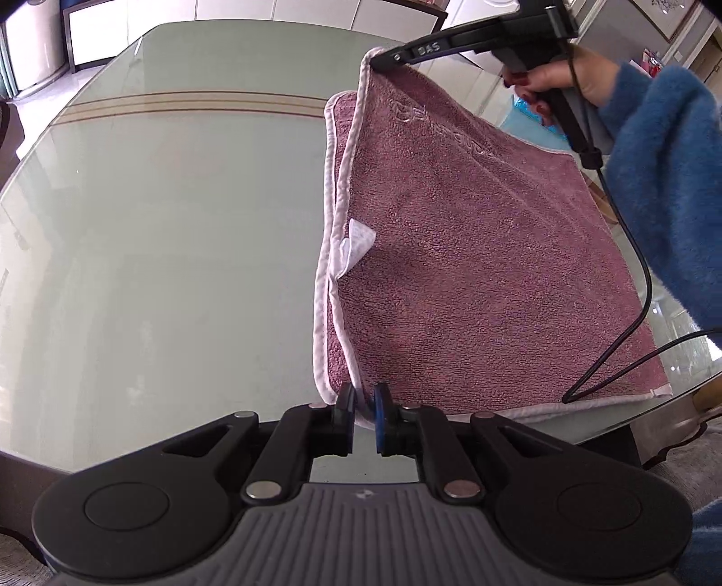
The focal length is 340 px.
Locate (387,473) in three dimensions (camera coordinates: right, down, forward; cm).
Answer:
(1.3, 8.2, 16.2)

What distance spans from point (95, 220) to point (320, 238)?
173 millimetres

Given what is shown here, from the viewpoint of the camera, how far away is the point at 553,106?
205mm

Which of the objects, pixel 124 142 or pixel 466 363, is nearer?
pixel 466 363

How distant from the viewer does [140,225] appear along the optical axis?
0.637 ft

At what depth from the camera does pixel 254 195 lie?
0.754 ft

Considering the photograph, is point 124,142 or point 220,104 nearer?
point 124,142

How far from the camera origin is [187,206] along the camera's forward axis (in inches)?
8.32

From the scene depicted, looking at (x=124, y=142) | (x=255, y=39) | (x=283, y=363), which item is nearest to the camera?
(x=283, y=363)

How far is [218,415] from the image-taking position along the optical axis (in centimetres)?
16.0

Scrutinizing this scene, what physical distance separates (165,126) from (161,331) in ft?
0.691

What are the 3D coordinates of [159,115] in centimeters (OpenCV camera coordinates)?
(-20.0, -19.7, 24.8)

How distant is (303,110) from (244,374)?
26.7 centimetres

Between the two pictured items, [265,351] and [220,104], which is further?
[220,104]

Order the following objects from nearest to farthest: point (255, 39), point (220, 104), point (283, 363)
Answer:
1. point (283, 363)
2. point (220, 104)
3. point (255, 39)

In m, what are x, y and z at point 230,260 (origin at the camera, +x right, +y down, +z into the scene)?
(-0.084, -0.034, 0.202)

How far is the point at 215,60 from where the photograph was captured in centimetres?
31.5

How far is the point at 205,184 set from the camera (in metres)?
0.224

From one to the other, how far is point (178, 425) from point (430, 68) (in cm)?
59.7

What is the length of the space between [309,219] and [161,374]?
0.143 m

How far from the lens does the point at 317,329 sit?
188 millimetres

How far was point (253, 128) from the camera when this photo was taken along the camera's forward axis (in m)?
0.266

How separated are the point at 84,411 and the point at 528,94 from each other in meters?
0.377
